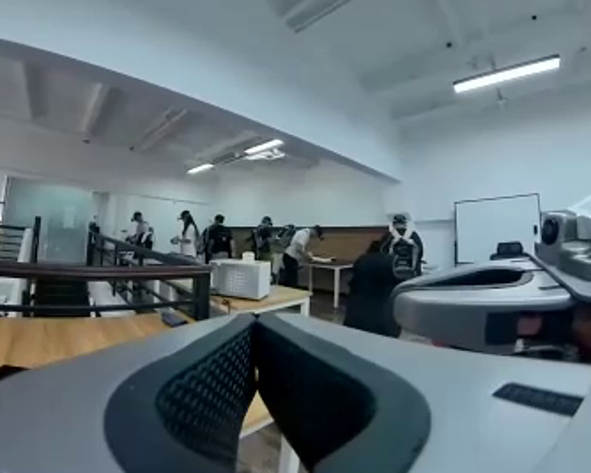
Which is nearer to us in this shot, point (443, 234) or point (158, 156)?
Answer: Point (443, 234)
Which one is more in the foreground, point (445, 52) or point (476, 32)?
Answer: Point (476, 32)
How far away from the viewer does point (425, 54) sit?
Answer: 2.78 m
Hey, which is nearer the camera, point (485, 55) or point (448, 224)?
Answer: Point (485, 55)
In the actual world, point (158, 156) is how far from point (425, 54)?
Answer: 5.30 m
how far point (485, 55) from point (448, 224)
Answer: 2.37 m
Tell me how far it is between point (443, 234) and point (445, 52).
Answer: 2.56 m
